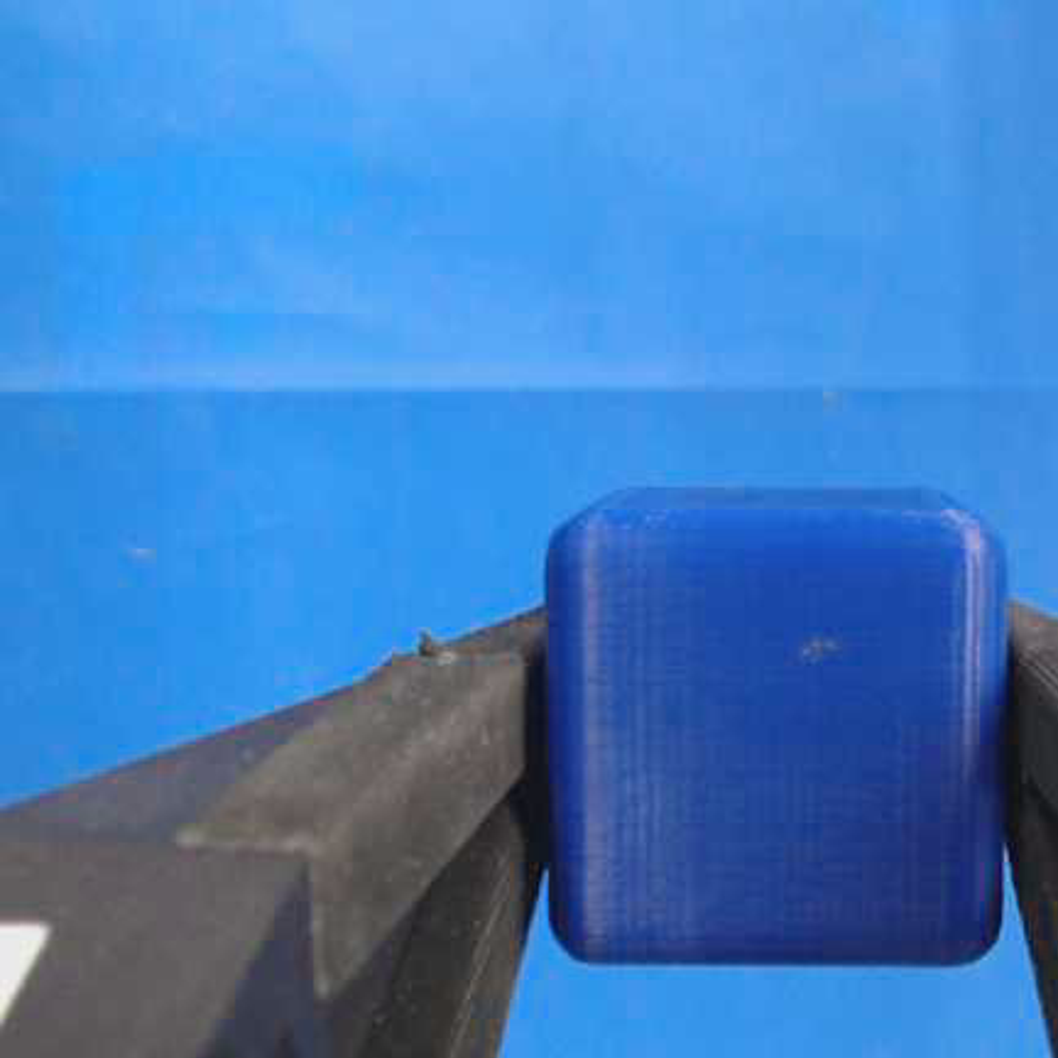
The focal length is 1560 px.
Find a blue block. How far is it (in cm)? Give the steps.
Position in the image: (780, 660)
Edge pixels: (776, 491), (776, 961)
Apparent size = 961 - 491 = 470 px
Physical size ~ 4.2 cm
Depth = focal length * physical size / apparent size = 1560 * 4.2 / 470 = 13.9 cm
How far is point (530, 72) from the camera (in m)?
0.371
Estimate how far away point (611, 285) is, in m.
0.369
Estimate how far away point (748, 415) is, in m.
0.368
